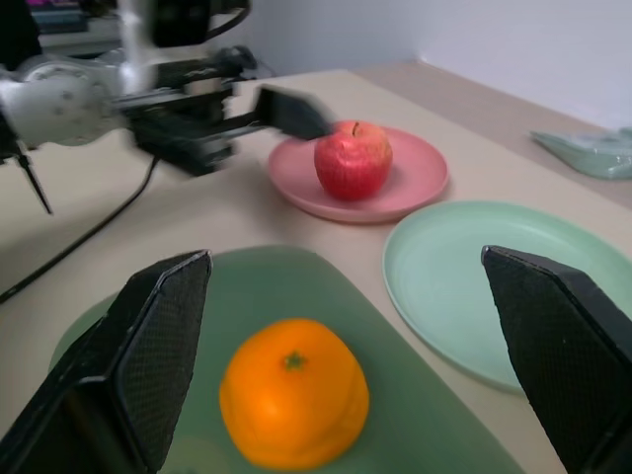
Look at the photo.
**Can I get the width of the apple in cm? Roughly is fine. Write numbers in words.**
Eight centimetres

